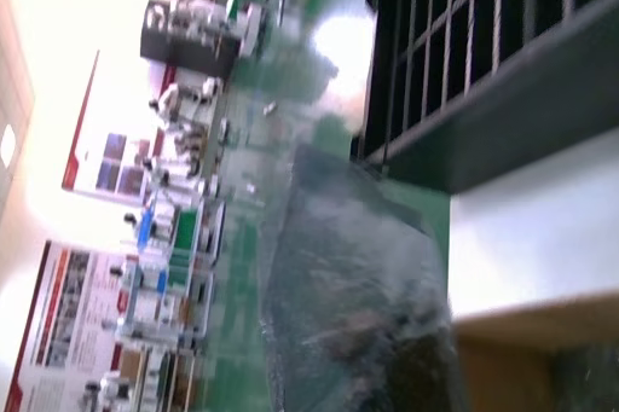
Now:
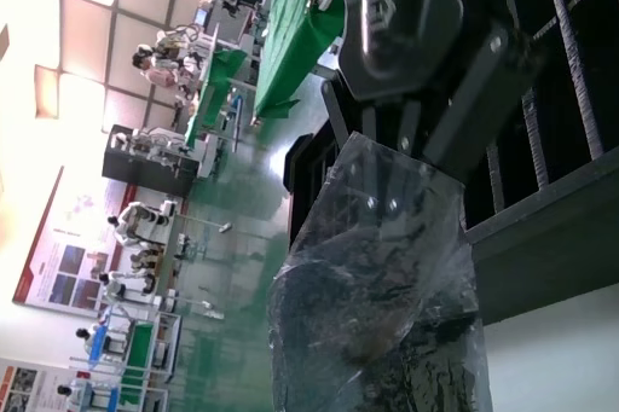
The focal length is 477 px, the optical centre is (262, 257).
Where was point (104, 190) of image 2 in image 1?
[143, 74]
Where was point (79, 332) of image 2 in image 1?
[126, 217]
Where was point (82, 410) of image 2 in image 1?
[134, 290]
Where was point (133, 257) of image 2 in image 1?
[177, 141]
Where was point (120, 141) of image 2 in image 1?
[157, 16]
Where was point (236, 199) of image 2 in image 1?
[280, 80]
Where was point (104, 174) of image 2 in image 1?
[142, 54]
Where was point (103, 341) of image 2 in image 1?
[149, 226]
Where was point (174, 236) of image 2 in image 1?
[217, 120]
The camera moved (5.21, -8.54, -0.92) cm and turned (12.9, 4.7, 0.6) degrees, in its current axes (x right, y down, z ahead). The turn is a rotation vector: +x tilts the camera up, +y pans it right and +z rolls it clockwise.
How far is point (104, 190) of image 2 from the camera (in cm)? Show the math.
In image 1: (143, 74)
Lens distortion: small
Without the rotation = (143, 74) rotated by (-12.9, -4.7, -0.6) degrees = (107, 188)
Parallax in x = 107 - 104 = 3 px, too small to triangulate
Estimated depth ~ 849.8 cm
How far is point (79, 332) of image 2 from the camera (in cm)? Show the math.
In image 1: (126, 217)
Lens distortion: small
Without the rotation = (126, 217) rotated by (-12.9, -4.7, -0.6) degrees = (81, 327)
Parallax in y = 327 - 332 = -5 px, too small to triangulate
Estimated depth ~ 688.8 cm
